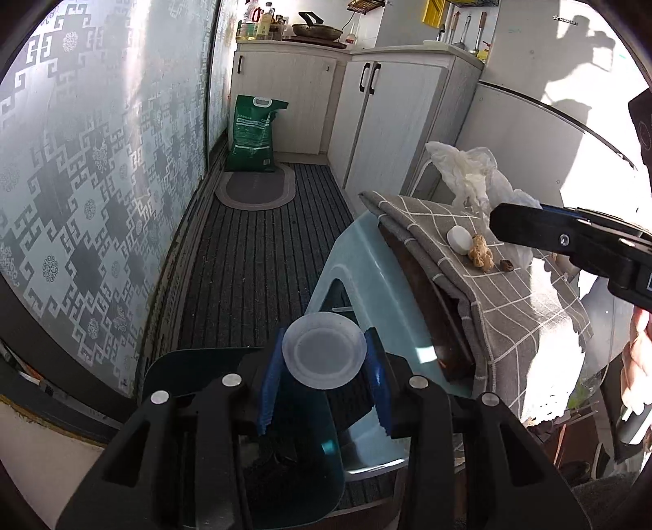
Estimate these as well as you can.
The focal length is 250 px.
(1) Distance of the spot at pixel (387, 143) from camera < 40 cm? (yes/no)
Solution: no
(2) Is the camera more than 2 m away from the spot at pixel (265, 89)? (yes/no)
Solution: no
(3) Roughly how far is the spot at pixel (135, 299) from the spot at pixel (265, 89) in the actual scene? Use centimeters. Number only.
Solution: 118
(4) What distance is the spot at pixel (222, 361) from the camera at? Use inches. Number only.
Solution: 12
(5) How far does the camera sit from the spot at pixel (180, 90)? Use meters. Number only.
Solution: 0.44
